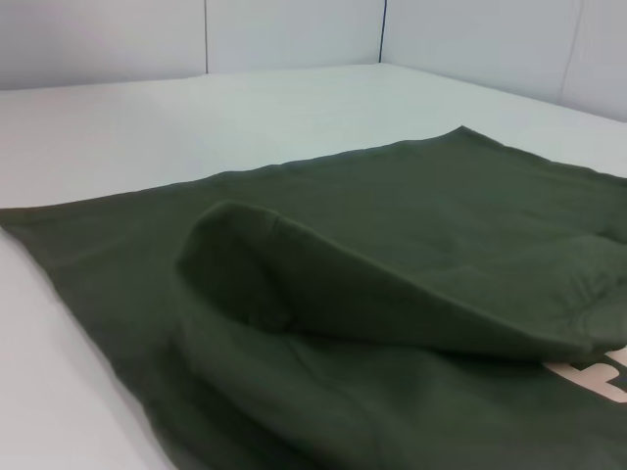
Query: From the camera, how far is pixel [447, 289]? Reply in plain English.
Result: The z-distance from the camera to pixel [447, 289] is 378 mm.
Query: Give me the range from the camera to pixel [273, 249]. Reply in plain English.
Result: In camera coordinates, pixel [273, 249] has a depth of 306 mm.
Query: what's the gap in depth from pixel [234, 397] to pixel [615, 346]
Reply in plain English.
Result: With pixel [234, 397] set to zero depth, pixel [615, 346] sits at 56 mm.
Query: Judge whether pixel [325, 17] lies more than 700 mm away from the camera. Reply YES or NO.
Result: YES
Query: What's the straight distance from pixel [234, 397] over to pixel [615, 346]? Reply in plain English.
Result: The actual distance between pixel [234, 397] and pixel [615, 346] is close to 211 mm.
Query: From this vantage point, how far off is pixel [480, 421]? Reply in plain English.
Result: The z-distance from the camera to pixel [480, 421] is 271 mm.
Query: Taking 900 mm as the threshold, is pixel [76, 173] beyond it from the camera? Reply YES or NO.
Result: NO
